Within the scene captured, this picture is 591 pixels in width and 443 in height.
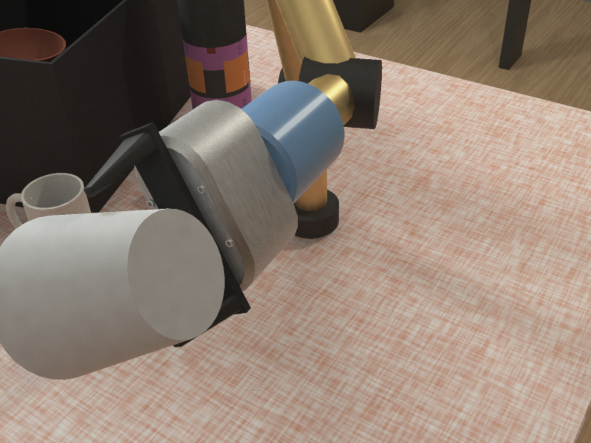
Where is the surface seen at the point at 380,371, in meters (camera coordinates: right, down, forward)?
(0.085, 0.151, 0.727)

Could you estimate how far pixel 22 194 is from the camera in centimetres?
81.2

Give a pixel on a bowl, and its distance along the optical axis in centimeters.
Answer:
(31, 44), 110.6 centimeters

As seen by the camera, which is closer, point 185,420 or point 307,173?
point 307,173

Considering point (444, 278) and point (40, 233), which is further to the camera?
point (444, 278)

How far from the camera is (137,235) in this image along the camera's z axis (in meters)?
0.314

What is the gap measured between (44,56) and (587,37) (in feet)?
7.339

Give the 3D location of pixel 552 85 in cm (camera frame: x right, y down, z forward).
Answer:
(87.2, -46.2, 244.4)

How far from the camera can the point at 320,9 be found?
55.0 cm

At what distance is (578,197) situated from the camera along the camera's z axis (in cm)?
93.7

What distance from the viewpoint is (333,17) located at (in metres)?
0.554

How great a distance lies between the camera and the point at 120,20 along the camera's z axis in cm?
92.3

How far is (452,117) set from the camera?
1.099 metres

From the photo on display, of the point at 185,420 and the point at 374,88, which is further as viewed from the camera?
the point at 185,420

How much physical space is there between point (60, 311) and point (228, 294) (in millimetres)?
108

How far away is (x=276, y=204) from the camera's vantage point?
0.427 meters

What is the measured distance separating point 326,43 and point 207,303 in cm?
27.7

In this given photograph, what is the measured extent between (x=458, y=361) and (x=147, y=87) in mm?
579
